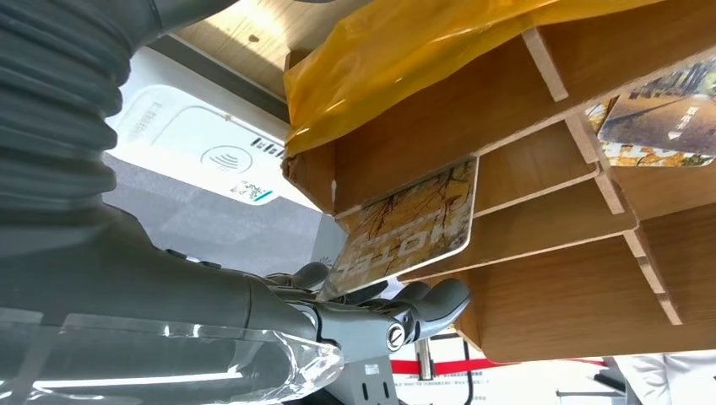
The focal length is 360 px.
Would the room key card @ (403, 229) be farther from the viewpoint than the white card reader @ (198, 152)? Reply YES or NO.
NO

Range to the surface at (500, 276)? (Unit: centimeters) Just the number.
22.4

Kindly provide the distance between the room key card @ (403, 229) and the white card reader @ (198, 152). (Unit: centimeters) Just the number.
14.1

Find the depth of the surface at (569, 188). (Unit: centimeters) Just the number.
14.1

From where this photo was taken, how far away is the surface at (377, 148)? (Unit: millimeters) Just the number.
156

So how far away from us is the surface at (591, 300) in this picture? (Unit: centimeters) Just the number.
18.7

